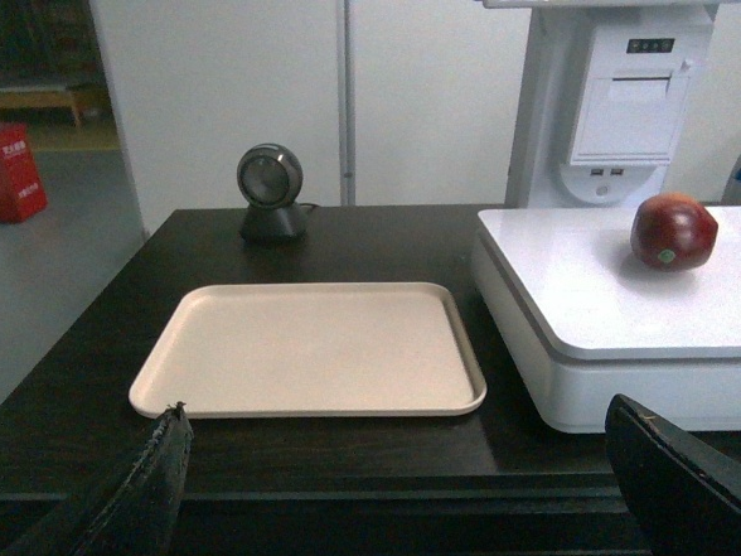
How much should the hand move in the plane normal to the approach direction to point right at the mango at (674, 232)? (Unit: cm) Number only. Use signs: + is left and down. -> -25.3, 8.0
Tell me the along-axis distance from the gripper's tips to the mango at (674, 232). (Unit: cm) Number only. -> 30.3
